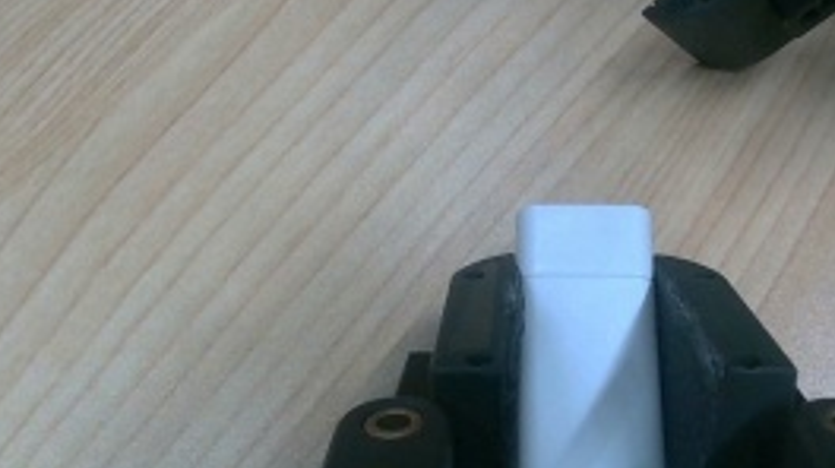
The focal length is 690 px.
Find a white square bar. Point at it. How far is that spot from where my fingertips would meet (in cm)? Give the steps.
Where the fingertips would meet: at (577, 340), depth ≈ 11.4 cm
White square bar: at (583, 390), depth ≈ 7.9 cm
Ahead = object depth - fingertip depth = 7.9 - 11.4 = -3.5 cm
Right of the fingertips ≈ -0.2 cm
Down from the fingertips ≈ 0.4 cm
Straight-line distance = sqrt(ahead^2 + right^2 + down^2) = sqrt((-3.5)^2 + (-0.2)^2 + 0.4^2) = 3.5 cm
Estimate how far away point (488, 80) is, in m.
0.13
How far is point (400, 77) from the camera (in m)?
0.14
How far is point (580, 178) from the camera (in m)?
0.13
